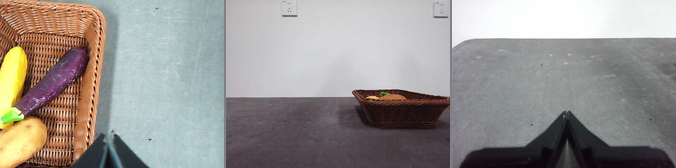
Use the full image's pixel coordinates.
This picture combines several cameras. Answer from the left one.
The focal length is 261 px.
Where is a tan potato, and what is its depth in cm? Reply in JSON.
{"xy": [15, 143], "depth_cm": 36.2}
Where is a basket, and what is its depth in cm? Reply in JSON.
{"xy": [92, 37], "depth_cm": 42.9}
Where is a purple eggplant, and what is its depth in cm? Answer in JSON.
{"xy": [51, 83], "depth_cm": 39.5}
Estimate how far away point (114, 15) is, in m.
0.490
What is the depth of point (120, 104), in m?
0.450
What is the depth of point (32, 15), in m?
0.433
